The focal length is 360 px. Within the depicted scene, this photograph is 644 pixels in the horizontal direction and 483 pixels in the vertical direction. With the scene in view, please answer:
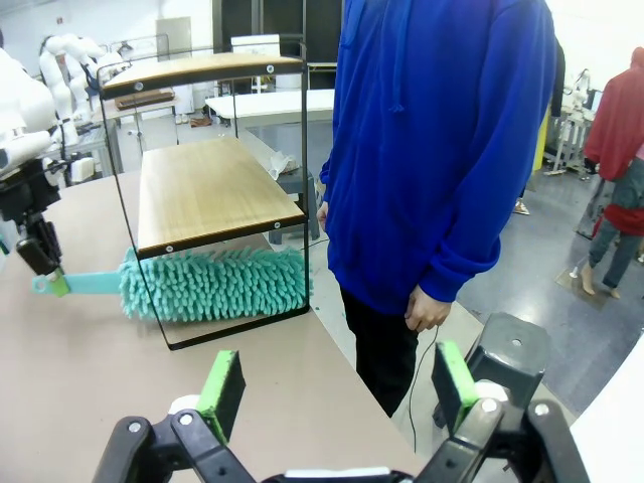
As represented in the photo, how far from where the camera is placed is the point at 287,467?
0.322 metres

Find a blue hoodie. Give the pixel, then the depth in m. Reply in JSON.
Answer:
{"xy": [434, 152], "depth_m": 0.514}

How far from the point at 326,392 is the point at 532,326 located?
102.2 cm

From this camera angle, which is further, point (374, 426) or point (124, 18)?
point (124, 18)

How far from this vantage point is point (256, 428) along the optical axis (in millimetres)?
362

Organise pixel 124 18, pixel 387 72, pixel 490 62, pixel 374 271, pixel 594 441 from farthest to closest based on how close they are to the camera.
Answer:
pixel 124 18 → pixel 374 271 → pixel 387 72 → pixel 490 62 → pixel 594 441

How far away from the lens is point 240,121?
1681mm

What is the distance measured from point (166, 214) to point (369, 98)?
0.371m

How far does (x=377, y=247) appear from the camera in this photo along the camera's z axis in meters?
0.648

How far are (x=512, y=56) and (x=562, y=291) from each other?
6.451 feet

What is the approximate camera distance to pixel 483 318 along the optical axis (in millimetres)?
1699

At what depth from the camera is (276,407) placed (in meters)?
0.387

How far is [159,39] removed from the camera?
4.814 meters

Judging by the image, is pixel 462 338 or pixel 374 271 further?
pixel 462 338

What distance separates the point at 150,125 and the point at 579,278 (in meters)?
5.069

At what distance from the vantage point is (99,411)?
1.164 feet

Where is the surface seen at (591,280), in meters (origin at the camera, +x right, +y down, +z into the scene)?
(1.682, 0.190, 1.823)

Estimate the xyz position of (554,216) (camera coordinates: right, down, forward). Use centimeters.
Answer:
(202.2, -28.8, 269.4)
